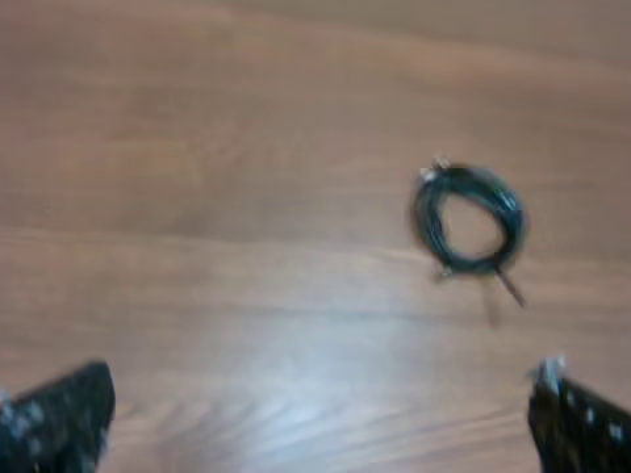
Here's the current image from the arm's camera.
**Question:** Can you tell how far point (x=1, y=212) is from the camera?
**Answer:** 43.3 cm.

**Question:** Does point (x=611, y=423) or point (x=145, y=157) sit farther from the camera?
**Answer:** Point (x=145, y=157).

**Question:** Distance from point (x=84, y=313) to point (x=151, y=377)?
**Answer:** 8.9 cm.

